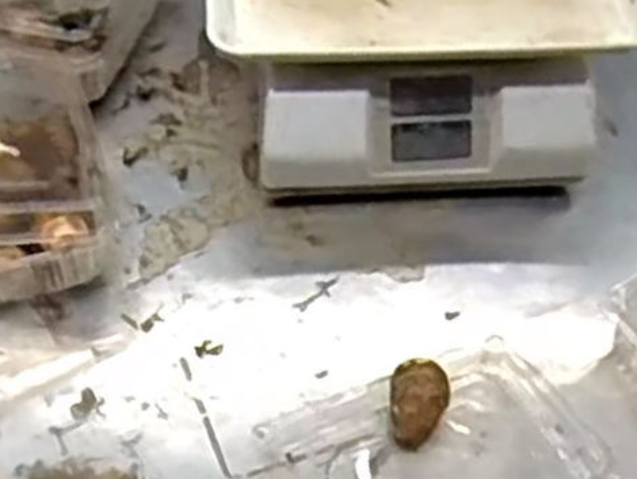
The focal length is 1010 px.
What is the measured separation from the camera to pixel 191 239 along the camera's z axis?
693 mm

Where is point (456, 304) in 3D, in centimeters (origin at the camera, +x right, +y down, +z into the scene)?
(9.0, 4.3, 66.1)

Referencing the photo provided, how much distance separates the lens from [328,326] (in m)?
0.649

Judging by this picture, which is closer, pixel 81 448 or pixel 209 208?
pixel 81 448

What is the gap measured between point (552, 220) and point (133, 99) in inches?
12.99

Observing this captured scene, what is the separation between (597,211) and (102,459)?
390 mm

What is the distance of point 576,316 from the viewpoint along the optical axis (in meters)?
0.655

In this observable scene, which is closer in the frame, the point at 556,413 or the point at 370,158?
the point at 556,413

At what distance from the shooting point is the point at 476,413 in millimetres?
607

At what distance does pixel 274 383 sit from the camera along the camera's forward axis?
619mm

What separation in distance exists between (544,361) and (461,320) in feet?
0.192

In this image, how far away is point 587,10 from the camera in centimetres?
68.0

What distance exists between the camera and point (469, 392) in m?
0.617

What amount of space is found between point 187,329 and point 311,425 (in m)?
0.105

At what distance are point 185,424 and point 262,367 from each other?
59mm

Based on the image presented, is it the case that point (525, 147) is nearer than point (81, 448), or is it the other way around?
point (81, 448)

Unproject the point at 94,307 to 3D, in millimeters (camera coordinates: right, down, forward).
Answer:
(-145, 44, 665)

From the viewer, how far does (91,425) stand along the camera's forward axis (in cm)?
60.2

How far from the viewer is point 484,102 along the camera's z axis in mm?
684

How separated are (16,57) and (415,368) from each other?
1.193 ft

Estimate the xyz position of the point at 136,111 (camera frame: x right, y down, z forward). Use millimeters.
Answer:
(-138, -97, 775)
